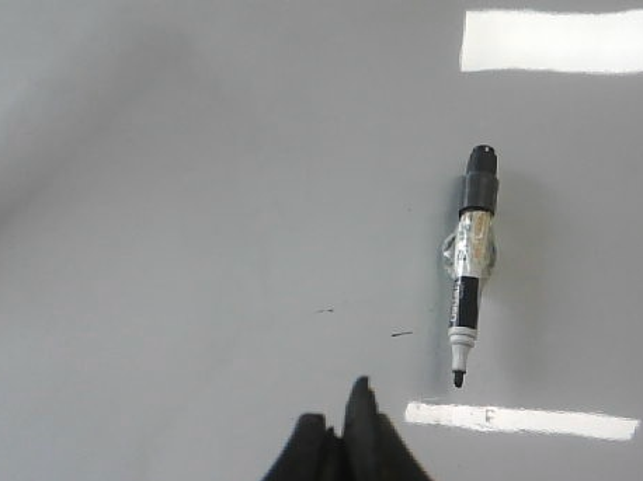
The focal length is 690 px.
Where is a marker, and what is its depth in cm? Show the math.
Location: (475, 244)
Edges: (464, 378), (480, 146)
Size in the image = √((480 - 464)² + (378 - 146)²) = 233 px
Physical size ≈ 13.1 cm
Depth = focal length · physical size / size in the image = 690 · 13.1 / 233 = 38.8 cm
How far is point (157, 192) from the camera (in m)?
0.40
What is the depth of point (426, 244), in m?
0.40
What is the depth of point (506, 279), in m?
0.39
